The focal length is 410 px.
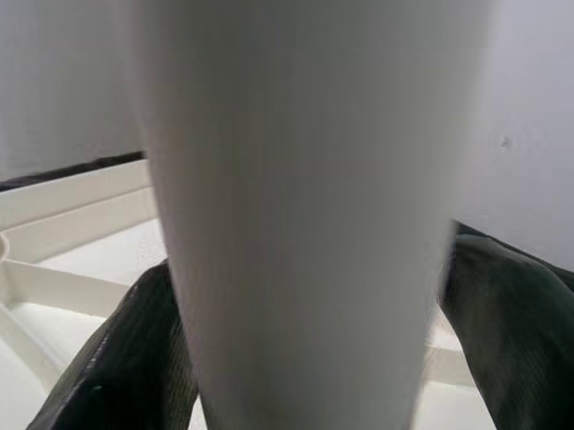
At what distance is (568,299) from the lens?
0.202 ft

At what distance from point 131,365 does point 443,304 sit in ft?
0.206

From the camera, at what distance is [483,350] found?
7.2 cm

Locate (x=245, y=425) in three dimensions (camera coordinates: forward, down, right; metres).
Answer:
(0.066, 0.034, -0.007)

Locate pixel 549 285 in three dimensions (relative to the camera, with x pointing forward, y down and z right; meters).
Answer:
(0.064, 0.011, 0.042)

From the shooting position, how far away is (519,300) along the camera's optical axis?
0.065 m

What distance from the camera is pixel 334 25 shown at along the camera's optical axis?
0.181 feet

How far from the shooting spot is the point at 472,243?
0.079 meters

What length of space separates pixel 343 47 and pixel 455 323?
0.192 ft

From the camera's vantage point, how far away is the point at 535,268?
67 mm

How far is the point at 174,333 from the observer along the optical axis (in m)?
0.065

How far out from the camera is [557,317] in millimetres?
60

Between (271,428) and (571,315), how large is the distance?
0.049 m

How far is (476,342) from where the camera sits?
7.4 cm

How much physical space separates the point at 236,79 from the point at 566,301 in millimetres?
59

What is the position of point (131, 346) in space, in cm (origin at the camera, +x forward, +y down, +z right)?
(6.1, 2.0, -2.3)
